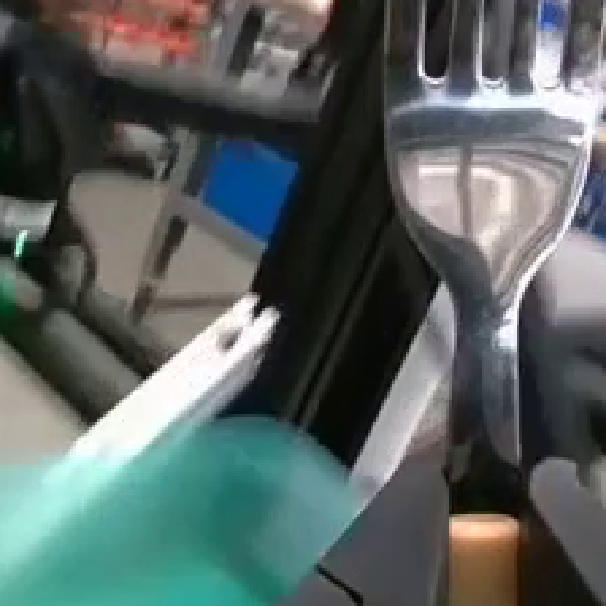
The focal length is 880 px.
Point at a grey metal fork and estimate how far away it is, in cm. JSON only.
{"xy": [488, 133], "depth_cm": 11.1}
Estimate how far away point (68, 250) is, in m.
0.495
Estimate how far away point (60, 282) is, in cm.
47.8
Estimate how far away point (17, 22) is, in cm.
43.3
